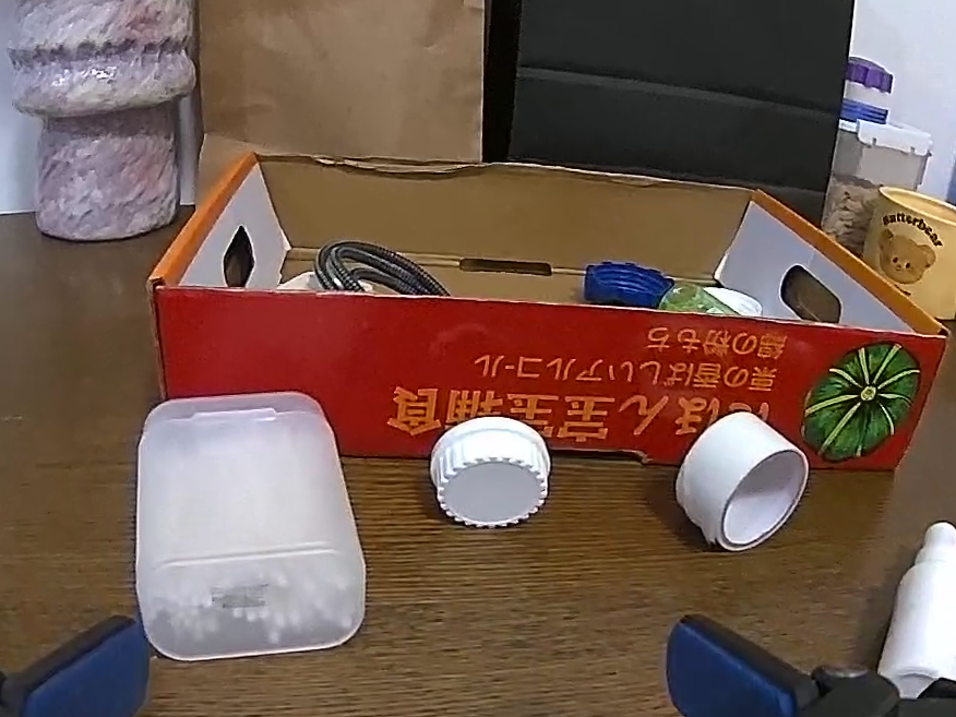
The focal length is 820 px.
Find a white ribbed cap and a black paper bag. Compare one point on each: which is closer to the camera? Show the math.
White ribbed cap: pixel (488, 469), depth ≈ 26.5 cm
Black paper bag: pixel (677, 22), depth ≈ 48.5 cm
Compare the depths: 26.5 < 48.5
Closer: white ribbed cap
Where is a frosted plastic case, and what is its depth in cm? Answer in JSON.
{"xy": [246, 529], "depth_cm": 21.9}
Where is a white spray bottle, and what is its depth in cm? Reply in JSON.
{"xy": [928, 617], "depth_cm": 21.0}
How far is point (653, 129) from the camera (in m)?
0.521
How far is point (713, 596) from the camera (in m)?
0.257
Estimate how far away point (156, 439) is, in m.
0.247
